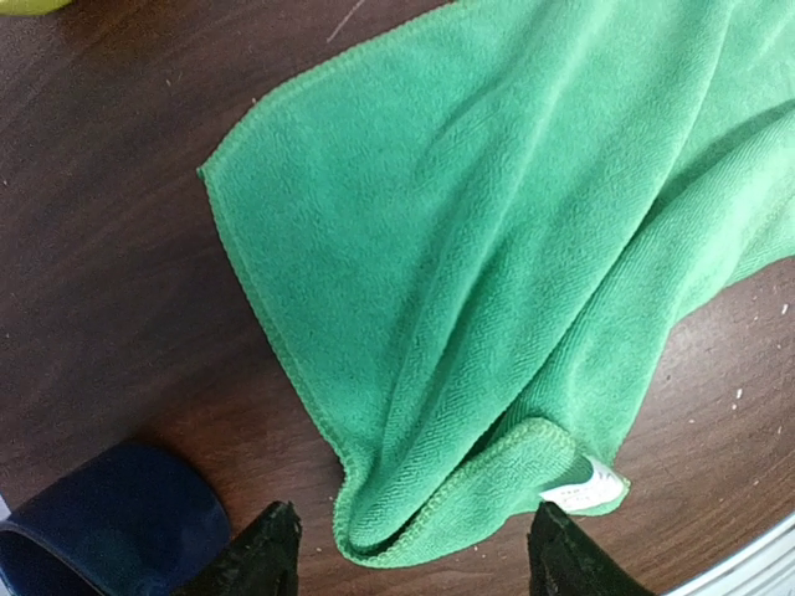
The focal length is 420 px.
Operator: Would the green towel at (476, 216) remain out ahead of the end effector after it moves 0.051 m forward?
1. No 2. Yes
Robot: 2.
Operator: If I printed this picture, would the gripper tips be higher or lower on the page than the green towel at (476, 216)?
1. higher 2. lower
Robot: 2.
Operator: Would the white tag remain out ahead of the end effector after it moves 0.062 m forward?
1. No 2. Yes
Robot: 1.
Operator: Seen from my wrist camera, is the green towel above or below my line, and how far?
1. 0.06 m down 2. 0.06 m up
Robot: 2.
